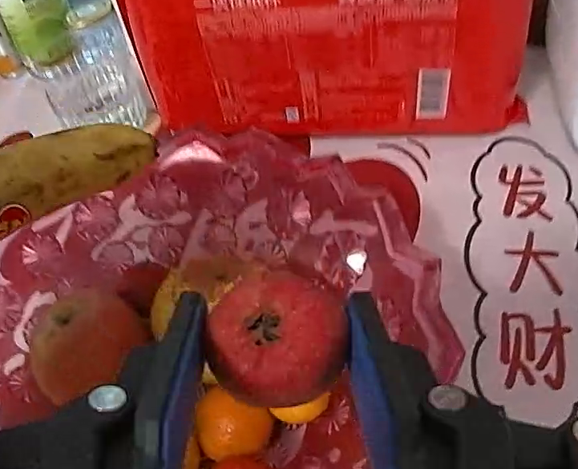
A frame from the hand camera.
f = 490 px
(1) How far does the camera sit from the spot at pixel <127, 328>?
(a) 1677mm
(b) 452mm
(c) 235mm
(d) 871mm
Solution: c
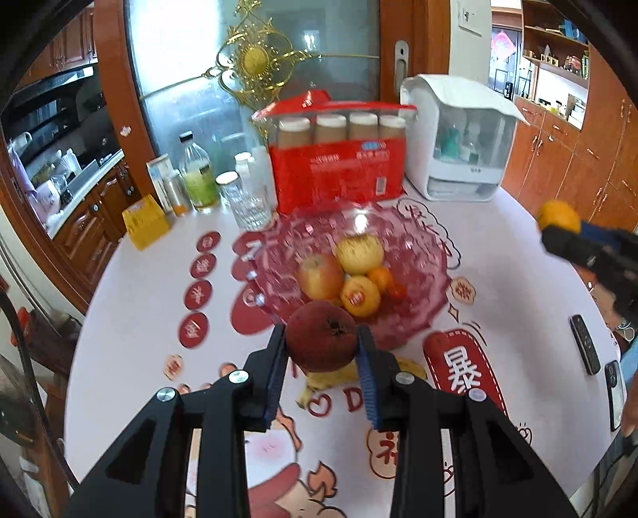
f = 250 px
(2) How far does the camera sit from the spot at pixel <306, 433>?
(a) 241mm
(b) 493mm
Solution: a
